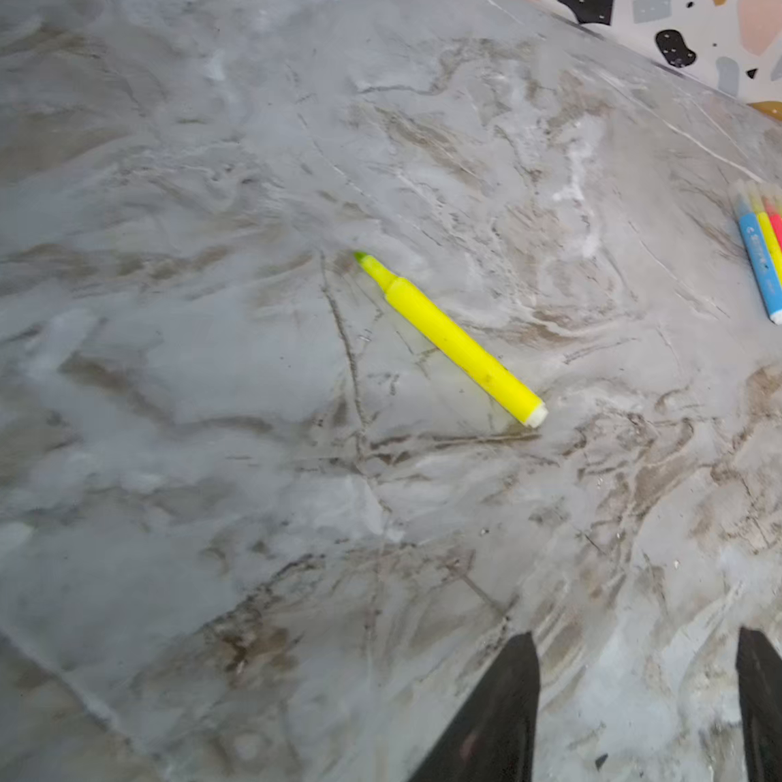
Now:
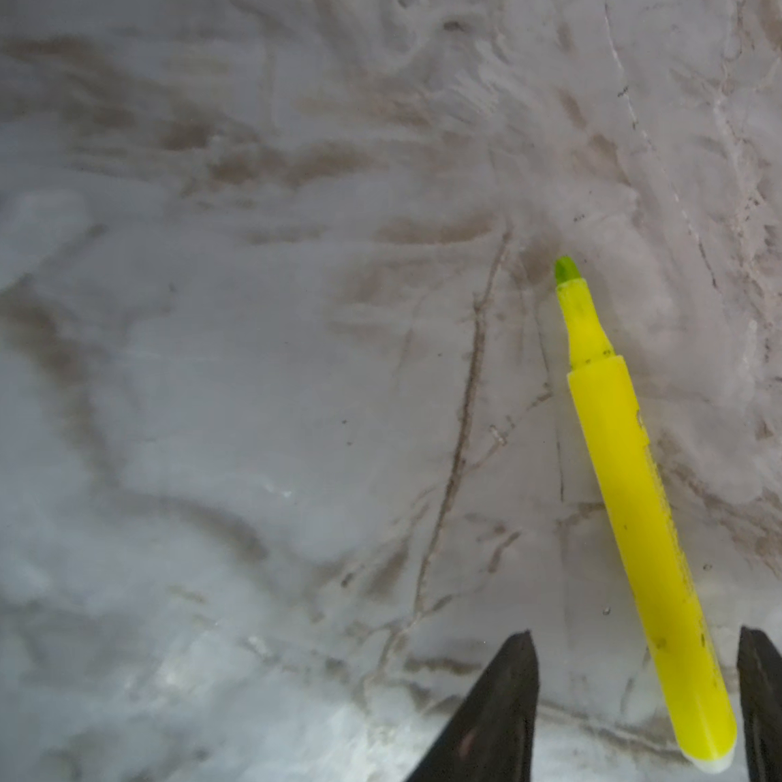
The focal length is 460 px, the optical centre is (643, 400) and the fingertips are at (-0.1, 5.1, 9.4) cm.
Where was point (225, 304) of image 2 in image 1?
[191, 329]
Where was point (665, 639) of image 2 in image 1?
[489, 375]
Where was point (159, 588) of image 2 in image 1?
[222, 460]
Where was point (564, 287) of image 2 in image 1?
[363, 260]
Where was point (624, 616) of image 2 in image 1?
[470, 389]
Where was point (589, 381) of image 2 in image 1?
[396, 291]
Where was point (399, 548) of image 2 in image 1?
[340, 400]
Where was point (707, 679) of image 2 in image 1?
[516, 383]
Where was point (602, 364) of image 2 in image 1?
[398, 281]
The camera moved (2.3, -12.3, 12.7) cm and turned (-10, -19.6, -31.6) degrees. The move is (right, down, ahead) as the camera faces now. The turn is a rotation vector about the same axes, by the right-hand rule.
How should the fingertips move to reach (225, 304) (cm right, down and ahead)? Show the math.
In image 1: (191, 329)
Lens distortion: small
Corrected for the turn = (191, 329) rotated by (10, 19.6, 31.6) degrees = (505, 109)
Disparity in x = 505 - 225 = 280 px
Pixels from centre = 505 - 643 = -138 px
Depth = (focal length * move right - pixels from centre * move ahead) / disparity = (460 * 2.3 - (-138) * 12.7) / 280 = (1058 - (-1752.6)) / 280 = 2810.6 / 280 = 10.0 cm
Right of the camera = (x - centre x) * depth / focal length = (225 - 643) * 10.0 / 460 = -9.1 cm
Down from the camera = (y - centre y) * depth / focal length = (304 - 400) * 10.0 / 460 = -2.1 cm
Offset = (right, down, depth) - fingertips = (-9.1, -2.1, 10.0) - (-0.1, 5.1, 9.4) = (-9.0, -7.2, 0.6) cm
If I closed now, would that point be between the fingertips? no
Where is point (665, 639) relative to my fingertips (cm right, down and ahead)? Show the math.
In image 1: (489, 375)
Lens distortion: small
Corrected for the turn = (489, 375) rotated by (10, 19.6, 31.6) degrees = (699, 264)
Disparity in y = 264 - 639 = -375 px
Pixels from centre = 264 - 400 = -136 px
Depth = (focal length * move down - pixels from centre * move ahead) / disparity = (460 * (-12.3) - (-136) * 12.7) / (-375) = (-5658 - (-1727.2)) / (-375) = -3930.8 / (-375) = 10.5 cm
Right of the camera ~ 0.5 cm
Down from the camera ~ 5.1 cm
Offset = (right, down, depth) - fingertips = (0.5, 5.1, 10.5) - (-0.1, 5.1, 9.4) = (0.6, 0.0, 1.1) cm
If I closed now, would that point be between the fingertips? maybe
